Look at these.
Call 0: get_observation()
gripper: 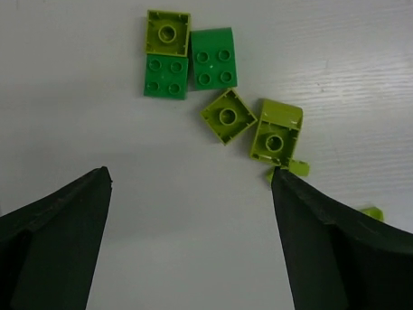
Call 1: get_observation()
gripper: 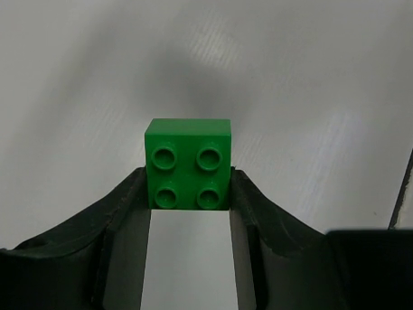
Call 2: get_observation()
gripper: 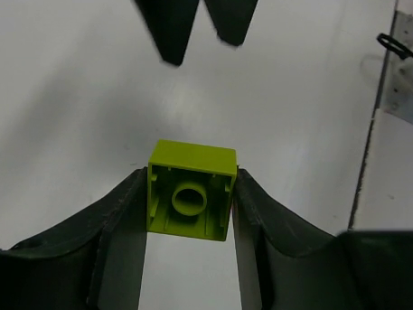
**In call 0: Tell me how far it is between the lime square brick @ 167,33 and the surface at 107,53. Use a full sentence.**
The vector from the lime square brick @ 167,33 to the surface at 107,53 has a length of 5.4 cm.

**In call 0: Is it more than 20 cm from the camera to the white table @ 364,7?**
yes

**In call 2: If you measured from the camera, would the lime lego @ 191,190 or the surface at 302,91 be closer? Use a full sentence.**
Of the lime lego @ 191,190 and the surface at 302,91, the camera is closer to the lime lego @ 191,190.

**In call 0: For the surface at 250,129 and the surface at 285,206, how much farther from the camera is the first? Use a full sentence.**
With the surface at 285,206 set to zero depth, the surface at 250,129 sits at 15.7 cm.

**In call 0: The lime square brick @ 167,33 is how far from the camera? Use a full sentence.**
The depth at the lime square brick @ 167,33 is 26.2 cm.

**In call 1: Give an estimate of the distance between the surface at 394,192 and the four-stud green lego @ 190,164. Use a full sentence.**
Measured point to point, the surface at 394,192 and the four-stud green lego @ 190,164 are 33.7 cm apart.

